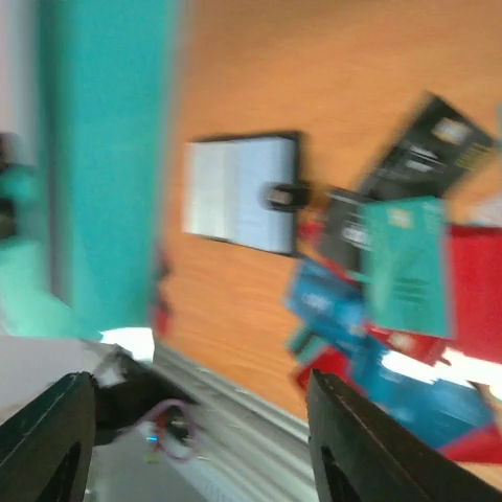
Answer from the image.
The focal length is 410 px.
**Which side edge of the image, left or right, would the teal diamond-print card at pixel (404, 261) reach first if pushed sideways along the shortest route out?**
right

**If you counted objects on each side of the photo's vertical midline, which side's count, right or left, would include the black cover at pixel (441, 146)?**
right

